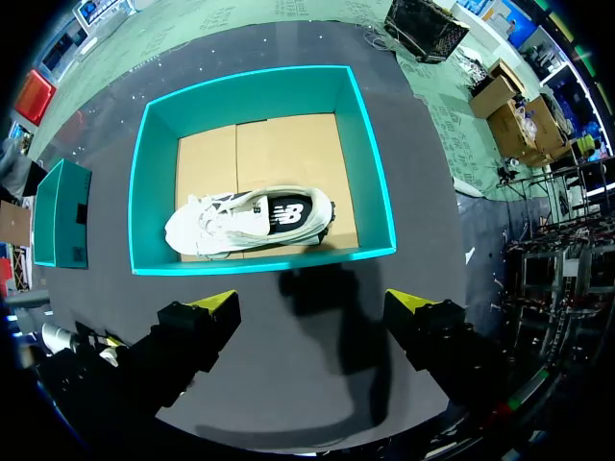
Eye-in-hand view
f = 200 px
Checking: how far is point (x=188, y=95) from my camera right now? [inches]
The depth of point (x=188, y=95) is 10.0 in.

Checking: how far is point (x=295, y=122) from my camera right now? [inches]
The depth of point (x=295, y=122) is 15.2 in.

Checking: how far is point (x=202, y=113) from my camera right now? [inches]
The depth of point (x=202, y=113) is 12.3 in.

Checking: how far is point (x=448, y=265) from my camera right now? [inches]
The depth of point (x=448, y=265) is 15.0 in.

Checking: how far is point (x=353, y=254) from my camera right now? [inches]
The depth of point (x=353, y=254) is 9.0 in.

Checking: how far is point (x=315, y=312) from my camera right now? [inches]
The depth of point (x=315, y=312) is 13.7 in.

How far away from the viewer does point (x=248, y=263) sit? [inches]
Point (x=248, y=263) sits 9.4 in from the camera.

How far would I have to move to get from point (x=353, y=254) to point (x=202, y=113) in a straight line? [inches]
The Euclidean distance from point (x=353, y=254) to point (x=202, y=113) measures 14.4 in.

